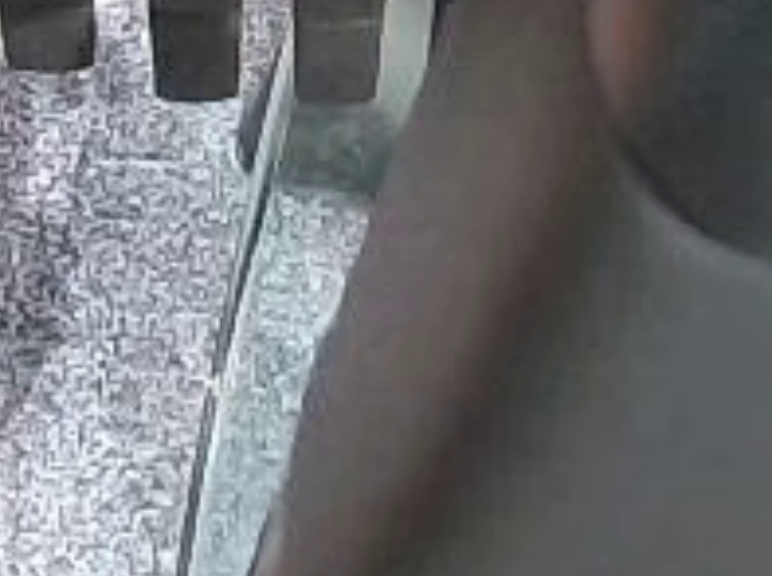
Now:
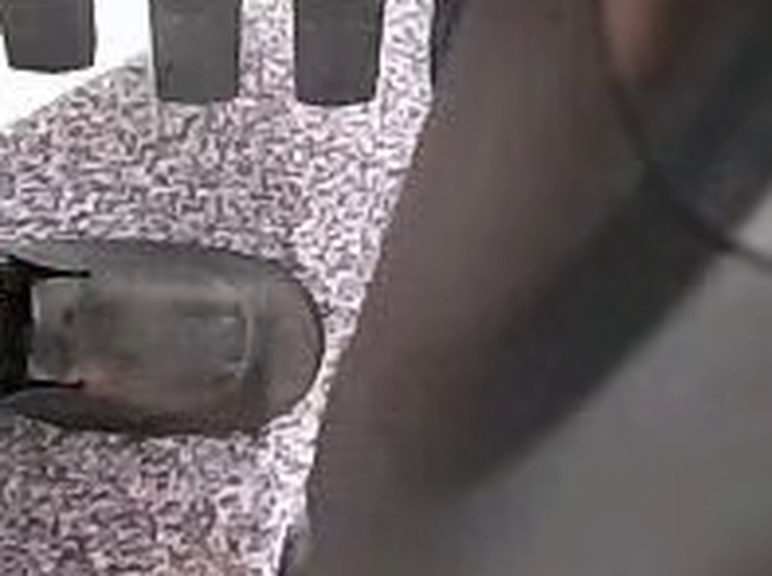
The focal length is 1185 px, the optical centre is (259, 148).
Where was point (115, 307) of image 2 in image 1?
out of view
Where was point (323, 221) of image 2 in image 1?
out of view
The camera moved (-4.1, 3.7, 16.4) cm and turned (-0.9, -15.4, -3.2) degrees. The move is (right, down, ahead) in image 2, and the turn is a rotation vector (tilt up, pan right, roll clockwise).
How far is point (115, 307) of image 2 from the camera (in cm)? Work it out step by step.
Same point in image 1: out of view, so can't triangulate
Estimated depth ≈ 42.1 cm
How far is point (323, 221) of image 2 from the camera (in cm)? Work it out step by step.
Same point in image 1: out of view, so can't triangulate
Estimated depth ≈ 46.6 cm
